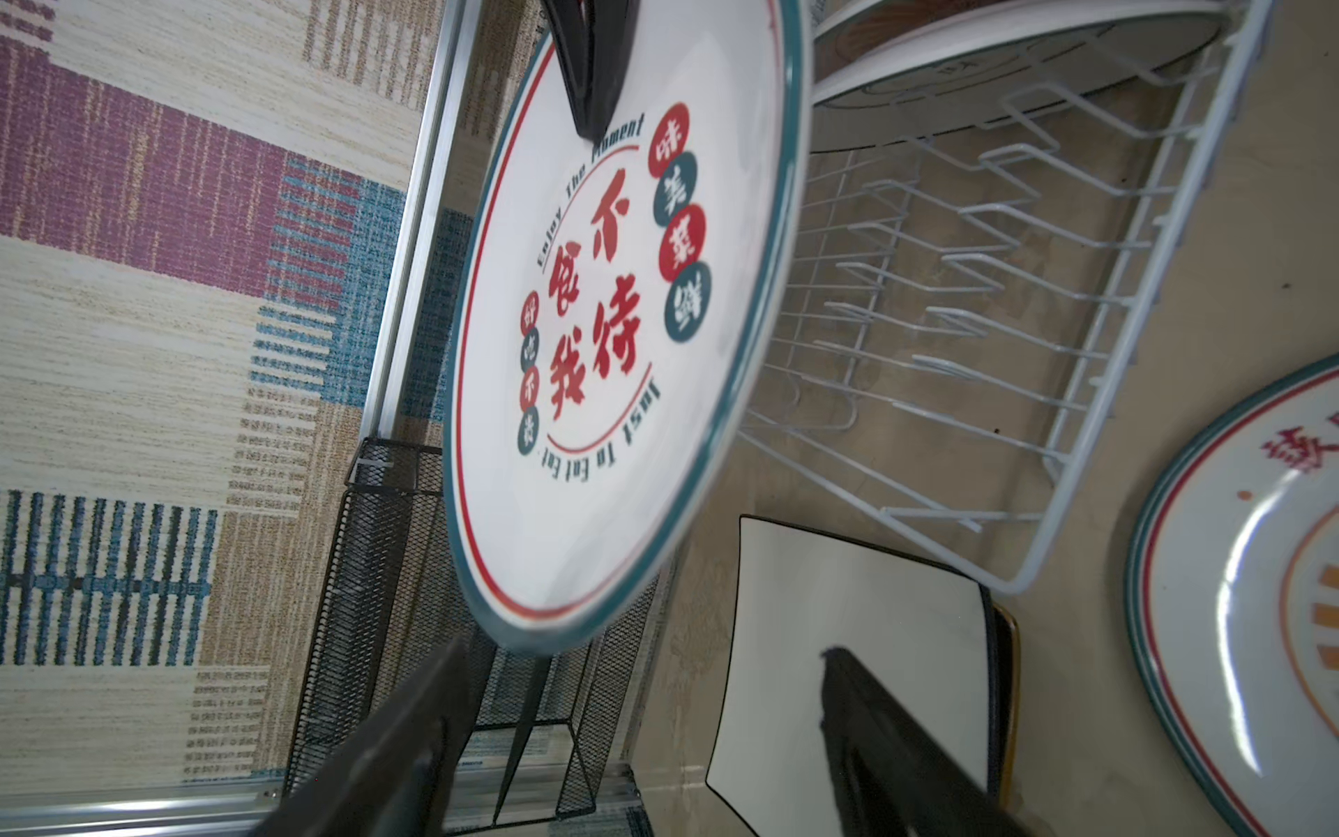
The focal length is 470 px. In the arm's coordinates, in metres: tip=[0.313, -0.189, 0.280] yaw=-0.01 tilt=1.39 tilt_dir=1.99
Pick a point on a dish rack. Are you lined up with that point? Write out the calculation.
Dish rack: pixel (987, 242)
Where the gripper would land, going straight down: (1256, 718)
Offset right in the picture ≈ 0.018 m (as if seen from straight overhead; perspective puts the point's pixel left of the landing spot)
Offset up in the picture ≈ 0.253 m
Picture right, in the arm's axes = (cos(yaw), sin(yaw)) = (cos(-0.01), sin(-0.01)) = (1.000, -0.010)
Picture up, in the arm's axes = (-sin(yaw), cos(yaw)) = (0.010, 1.000)
Move = offset right * picture right + offset up * picture up = 0.018 * (1.000, -0.010) + 0.253 * (0.010, 1.000) = (0.021, 0.253) m
New position = tip + move = (0.313, -0.189) + (0.021, 0.253) = (0.334, 0.064) m
Length of the move = sqrt(0.021^2 + 0.253^2) = 0.254 m
Lined up (within 0.02 m)? 0.254 >= 0.02, so no
